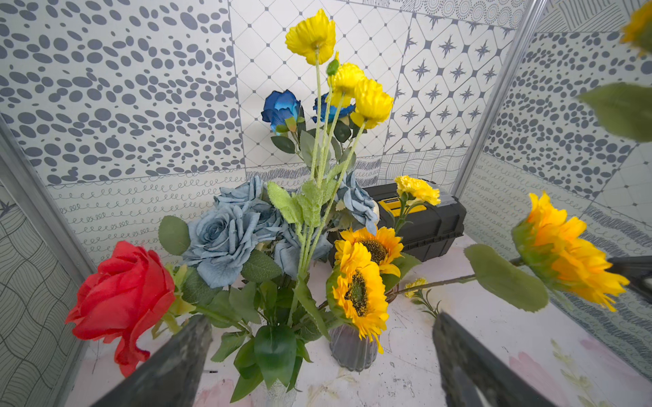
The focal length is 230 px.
- depth of the spot at pixel (x=151, y=72) (centimetres): 42
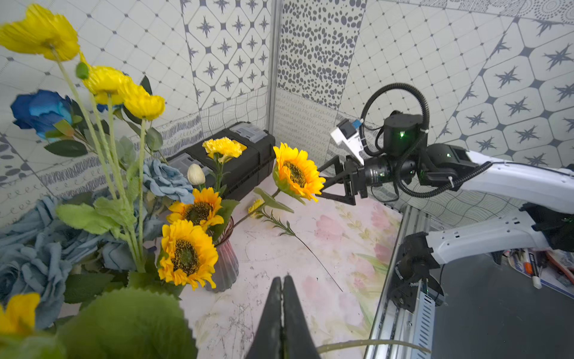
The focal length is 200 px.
- depth of the spot at pixel (x=362, y=20) (centimetres): 64
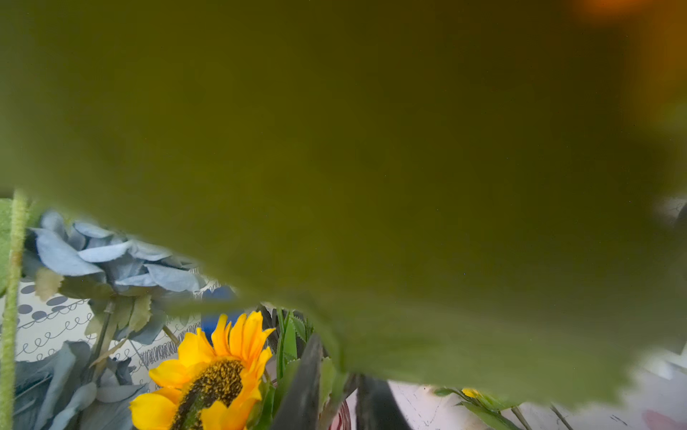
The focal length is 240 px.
- depth of the spot at pixel (x=230, y=376) (centimetres): 12
